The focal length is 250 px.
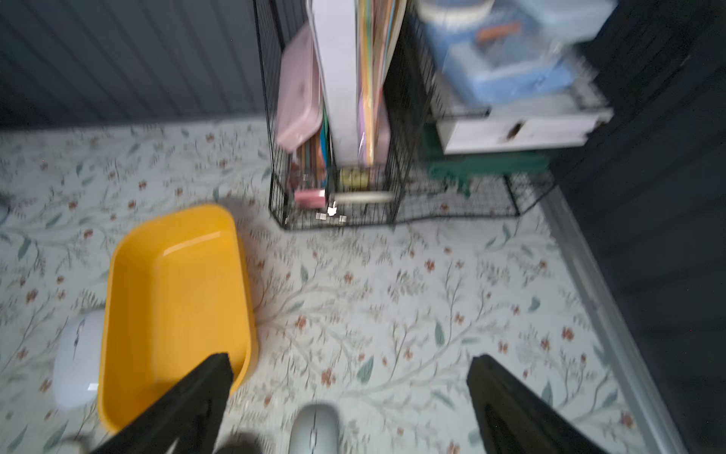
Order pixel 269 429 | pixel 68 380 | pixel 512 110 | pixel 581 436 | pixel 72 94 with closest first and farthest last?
1. pixel 581 436
2. pixel 512 110
3. pixel 269 429
4. pixel 68 380
5. pixel 72 94

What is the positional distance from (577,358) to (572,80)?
0.331 meters

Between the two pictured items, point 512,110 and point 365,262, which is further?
point 365,262

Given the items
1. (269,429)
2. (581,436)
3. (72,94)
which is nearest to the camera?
(581,436)

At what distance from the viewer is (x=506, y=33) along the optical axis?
27.0 centimetres

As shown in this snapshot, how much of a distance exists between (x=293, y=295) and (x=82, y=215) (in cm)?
42.2

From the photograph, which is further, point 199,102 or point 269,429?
point 199,102

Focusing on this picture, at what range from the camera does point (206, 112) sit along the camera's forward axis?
1.825 ft

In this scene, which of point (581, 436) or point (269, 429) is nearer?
point (581, 436)

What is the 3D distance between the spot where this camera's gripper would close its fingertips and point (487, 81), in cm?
26.9

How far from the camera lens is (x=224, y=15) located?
407 mm

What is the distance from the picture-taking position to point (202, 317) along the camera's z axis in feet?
1.207

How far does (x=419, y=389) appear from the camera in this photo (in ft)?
1.089

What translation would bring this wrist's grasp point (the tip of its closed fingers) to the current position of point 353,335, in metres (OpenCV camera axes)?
(0.001, 0.098, 0.265)

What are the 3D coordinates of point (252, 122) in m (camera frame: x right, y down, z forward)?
(-0.217, -0.204, 0.558)

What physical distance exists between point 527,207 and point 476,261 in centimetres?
13.7

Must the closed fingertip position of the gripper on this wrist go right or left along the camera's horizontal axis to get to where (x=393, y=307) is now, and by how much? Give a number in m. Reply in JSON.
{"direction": "right", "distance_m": 0.061}

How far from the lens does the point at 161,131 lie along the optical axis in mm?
549

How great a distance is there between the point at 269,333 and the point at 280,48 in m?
0.445

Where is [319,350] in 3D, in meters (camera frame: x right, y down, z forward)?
(-0.044, 0.166, 0.352)

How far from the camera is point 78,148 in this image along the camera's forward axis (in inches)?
20.92

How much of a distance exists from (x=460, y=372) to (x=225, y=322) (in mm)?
332

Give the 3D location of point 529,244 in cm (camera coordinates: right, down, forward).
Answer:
(28.9, 3.3, 41.2)

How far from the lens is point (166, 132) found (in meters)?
0.549

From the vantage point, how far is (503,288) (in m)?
0.384

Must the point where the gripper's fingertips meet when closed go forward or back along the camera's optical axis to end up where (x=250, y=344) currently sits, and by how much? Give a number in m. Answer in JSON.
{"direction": "forward", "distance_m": 0.205}

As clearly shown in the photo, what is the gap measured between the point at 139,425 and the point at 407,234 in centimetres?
39.1
